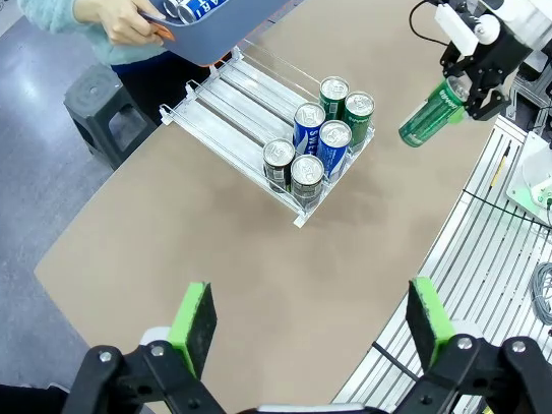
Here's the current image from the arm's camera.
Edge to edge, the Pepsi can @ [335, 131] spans 49 mm.
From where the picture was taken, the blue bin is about 542 mm away.
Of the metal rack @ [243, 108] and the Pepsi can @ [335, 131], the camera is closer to the Pepsi can.
